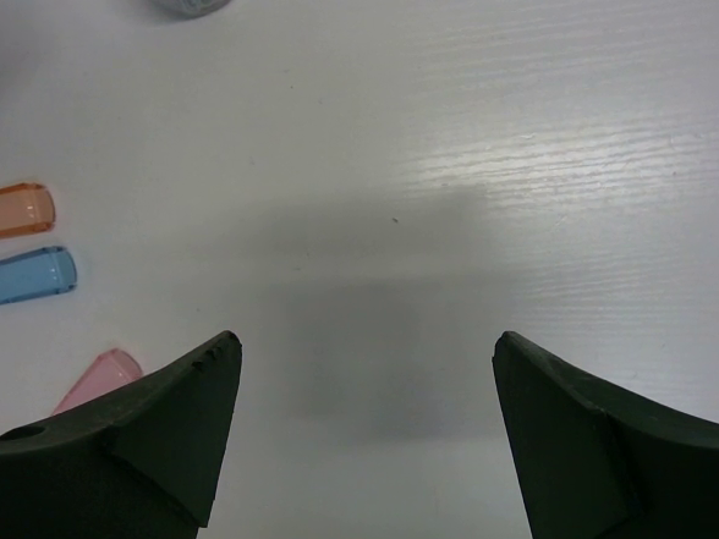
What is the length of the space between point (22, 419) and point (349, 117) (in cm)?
26.6

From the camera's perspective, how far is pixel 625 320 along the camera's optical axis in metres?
0.219

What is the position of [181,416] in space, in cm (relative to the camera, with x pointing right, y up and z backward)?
(-3.8, -3.1, -10.2)

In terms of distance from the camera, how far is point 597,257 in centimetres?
21.8

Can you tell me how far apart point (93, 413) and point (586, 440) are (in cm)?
8.8

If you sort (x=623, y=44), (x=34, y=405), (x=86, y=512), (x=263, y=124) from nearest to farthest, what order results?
(x=86, y=512), (x=623, y=44), (x=263, y=124), (x=34, y=405)

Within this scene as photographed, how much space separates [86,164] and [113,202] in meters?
0.025

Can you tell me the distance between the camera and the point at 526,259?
0.736ft

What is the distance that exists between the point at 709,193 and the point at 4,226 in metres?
0.353

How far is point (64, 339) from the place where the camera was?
0.921 ft

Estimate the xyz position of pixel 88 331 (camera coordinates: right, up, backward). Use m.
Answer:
(-0.154, -0.036, -0.277)

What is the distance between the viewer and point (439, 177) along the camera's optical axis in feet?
0.745

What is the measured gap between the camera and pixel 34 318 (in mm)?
283

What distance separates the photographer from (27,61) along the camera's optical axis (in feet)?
0.856

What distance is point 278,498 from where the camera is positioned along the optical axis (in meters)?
0.268

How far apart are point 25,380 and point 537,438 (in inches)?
11.91

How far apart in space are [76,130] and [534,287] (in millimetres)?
253

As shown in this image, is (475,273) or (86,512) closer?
(86,512)

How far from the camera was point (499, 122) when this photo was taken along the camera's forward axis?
0.717ft

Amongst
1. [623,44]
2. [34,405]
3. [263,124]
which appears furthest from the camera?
[34,405]

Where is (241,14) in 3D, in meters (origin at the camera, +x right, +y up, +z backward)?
(-0.058, 0.125, -0.235)

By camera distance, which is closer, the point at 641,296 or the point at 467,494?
the point at 641,296

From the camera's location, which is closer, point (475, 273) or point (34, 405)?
point (475, 273)
